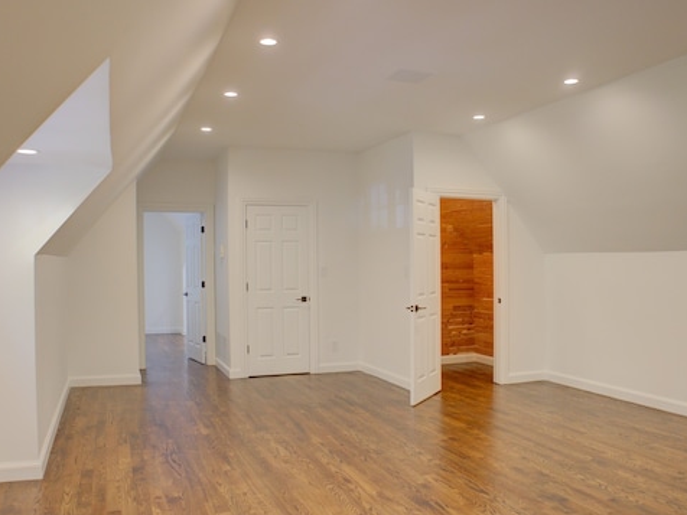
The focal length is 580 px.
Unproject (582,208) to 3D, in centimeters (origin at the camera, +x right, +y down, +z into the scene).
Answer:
(234, -48, 576)

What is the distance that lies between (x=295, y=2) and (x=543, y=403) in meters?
4.38

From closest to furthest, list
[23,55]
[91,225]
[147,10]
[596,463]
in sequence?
[23,55]
[147,10]
[596,463]
[91,225]

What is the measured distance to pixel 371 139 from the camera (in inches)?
253

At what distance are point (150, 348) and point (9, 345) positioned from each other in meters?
6.00

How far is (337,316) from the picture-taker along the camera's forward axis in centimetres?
718

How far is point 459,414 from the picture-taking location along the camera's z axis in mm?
5228

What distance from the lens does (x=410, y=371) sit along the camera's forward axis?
5902 millimetres

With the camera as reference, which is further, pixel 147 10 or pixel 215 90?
pixel 215 90

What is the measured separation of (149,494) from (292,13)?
9.50 ft

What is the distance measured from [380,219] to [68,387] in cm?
391

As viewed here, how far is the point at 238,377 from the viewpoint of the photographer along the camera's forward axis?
6760 mm

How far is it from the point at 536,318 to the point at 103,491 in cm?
491

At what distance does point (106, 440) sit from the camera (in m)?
4.45

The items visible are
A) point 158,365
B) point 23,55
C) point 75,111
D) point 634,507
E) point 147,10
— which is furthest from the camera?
point 158,365

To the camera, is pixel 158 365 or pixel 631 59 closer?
pixel 631 59

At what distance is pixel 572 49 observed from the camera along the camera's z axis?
375 cm

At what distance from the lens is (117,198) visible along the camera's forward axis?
6.39 metres

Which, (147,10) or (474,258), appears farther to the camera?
(474,258)

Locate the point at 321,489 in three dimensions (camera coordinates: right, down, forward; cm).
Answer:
(-14, 141, 350)

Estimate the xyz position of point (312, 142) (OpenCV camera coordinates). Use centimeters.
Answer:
(-36, -132, 657)

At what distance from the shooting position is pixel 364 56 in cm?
381

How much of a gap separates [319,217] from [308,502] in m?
4.29
